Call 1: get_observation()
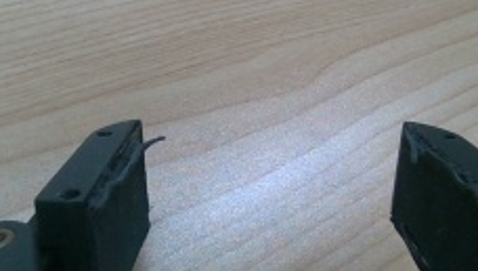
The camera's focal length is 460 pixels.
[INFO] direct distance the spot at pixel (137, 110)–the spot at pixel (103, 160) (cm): 5.5
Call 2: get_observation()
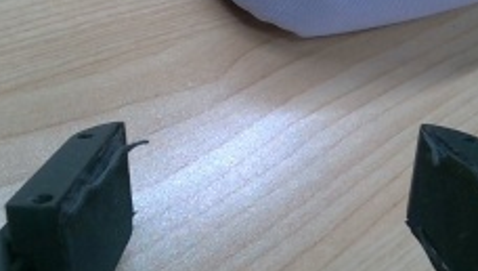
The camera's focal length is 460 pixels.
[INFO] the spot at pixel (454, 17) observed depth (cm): 20.8
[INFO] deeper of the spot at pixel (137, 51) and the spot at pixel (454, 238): spot at pixel (137, 51)
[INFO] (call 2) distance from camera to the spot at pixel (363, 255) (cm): 13.2
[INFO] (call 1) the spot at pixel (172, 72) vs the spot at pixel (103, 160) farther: spot at pixel (172, 72)
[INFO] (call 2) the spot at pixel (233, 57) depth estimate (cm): 15.5
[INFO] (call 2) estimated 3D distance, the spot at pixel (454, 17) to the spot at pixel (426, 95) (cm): 5.6
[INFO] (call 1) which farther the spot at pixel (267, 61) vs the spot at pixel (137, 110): spot at pixel (267, 61)
